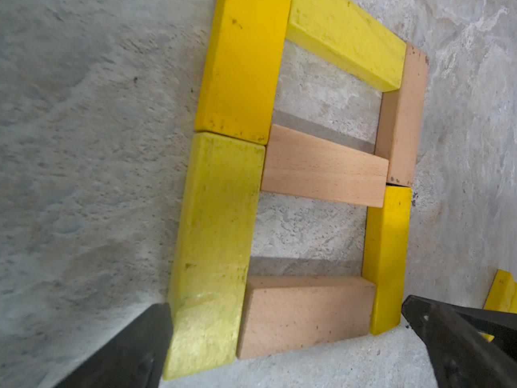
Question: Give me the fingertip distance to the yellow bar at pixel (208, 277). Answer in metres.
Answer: Around 0.038 m

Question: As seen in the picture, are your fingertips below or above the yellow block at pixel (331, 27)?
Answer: Below

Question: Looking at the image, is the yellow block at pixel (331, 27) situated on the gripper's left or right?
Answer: Right

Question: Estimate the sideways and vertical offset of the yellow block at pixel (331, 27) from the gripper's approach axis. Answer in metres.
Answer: 0.017 m right; 0.083 m up

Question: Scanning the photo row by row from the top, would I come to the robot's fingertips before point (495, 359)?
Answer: Yes

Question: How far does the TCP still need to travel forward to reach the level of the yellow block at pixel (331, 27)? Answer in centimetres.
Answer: Around 8.8 cm

